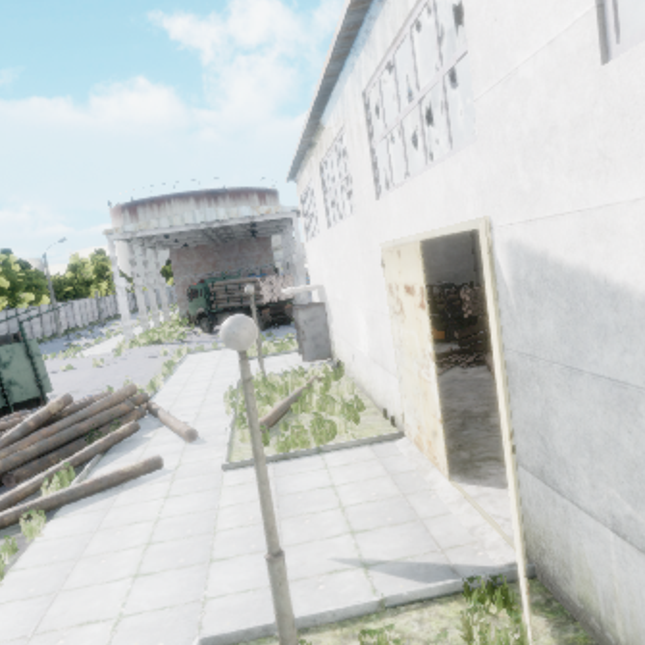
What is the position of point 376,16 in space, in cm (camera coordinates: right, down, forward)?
(90, -499, 1010)

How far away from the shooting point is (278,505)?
10.2m

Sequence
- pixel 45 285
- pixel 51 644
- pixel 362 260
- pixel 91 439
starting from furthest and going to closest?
pixel 45 285, pixel 91 439, pixel 362 260, pixel 51 644

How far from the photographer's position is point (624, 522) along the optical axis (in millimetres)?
4816

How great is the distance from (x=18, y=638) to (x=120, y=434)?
8.47 meters

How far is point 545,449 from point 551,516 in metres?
0.72

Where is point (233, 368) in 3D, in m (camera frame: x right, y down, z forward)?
(-3.71, 1.99, 26.28)

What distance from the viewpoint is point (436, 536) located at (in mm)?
8207

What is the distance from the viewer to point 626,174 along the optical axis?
4.15 m

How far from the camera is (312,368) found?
21.8 m

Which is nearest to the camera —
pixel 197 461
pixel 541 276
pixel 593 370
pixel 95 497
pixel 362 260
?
pixel 593 370

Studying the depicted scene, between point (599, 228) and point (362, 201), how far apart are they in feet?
30.5

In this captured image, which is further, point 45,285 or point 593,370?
point 45,285

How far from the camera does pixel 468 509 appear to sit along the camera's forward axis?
28.6 ft

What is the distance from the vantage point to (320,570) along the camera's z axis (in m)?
7.76

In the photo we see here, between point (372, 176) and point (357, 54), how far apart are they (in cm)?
231

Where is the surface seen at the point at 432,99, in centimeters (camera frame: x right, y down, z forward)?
(340, -684, 1890)

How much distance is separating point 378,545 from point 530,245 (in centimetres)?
461

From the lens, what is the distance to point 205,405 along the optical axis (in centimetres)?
1938

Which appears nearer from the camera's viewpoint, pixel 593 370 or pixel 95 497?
pixel 593 370

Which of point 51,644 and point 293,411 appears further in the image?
point 293,411

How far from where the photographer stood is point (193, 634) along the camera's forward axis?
268 inches

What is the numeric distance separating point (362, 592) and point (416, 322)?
4616 mm
